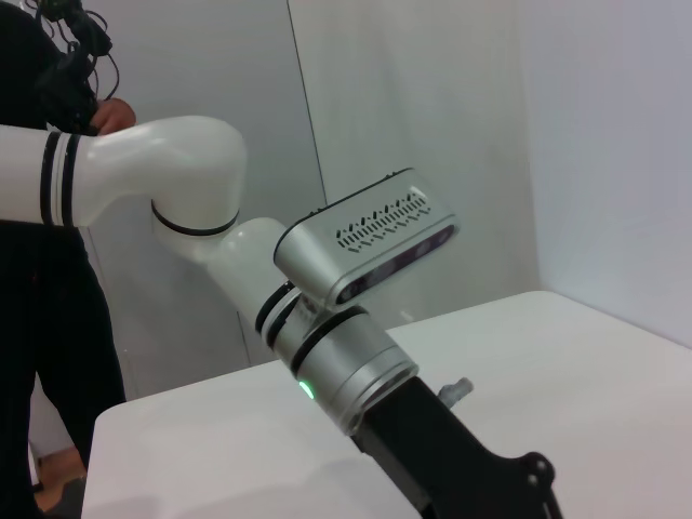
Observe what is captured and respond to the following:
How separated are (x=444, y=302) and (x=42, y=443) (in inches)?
59.75

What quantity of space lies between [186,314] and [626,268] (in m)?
1.667

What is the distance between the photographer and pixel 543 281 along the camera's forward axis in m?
0.885

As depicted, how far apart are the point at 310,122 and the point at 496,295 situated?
3.454ft

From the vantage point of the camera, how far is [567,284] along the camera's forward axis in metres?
0.839

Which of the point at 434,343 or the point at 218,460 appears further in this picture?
the point at 434,343

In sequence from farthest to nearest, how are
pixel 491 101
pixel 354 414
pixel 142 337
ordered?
pixel 142 337, pixel 491 101, pixel 354 414

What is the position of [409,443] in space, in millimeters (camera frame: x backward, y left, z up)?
(-354, -30, -98)

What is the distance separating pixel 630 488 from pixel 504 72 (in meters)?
0.729

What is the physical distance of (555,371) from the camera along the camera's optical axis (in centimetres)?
66.4

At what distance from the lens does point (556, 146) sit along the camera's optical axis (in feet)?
2.601

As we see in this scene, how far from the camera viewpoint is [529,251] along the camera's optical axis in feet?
3.599

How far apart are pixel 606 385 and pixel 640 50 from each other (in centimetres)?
32.3

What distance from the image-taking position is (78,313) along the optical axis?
1.383 meters

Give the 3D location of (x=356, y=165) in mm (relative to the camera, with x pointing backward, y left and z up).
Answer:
(-1778, -9, 260)

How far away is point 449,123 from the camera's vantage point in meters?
1.240

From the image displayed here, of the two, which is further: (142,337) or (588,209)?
(142,337)

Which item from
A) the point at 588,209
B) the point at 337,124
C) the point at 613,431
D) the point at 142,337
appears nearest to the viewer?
the point at 613,431

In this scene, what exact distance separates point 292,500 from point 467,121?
2.713 feet

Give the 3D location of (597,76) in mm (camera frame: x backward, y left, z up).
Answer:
(-700, -259, 197)

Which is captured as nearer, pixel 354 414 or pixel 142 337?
pixel 354 414

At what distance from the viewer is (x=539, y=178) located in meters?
0.841

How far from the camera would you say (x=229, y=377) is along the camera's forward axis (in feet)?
2.504
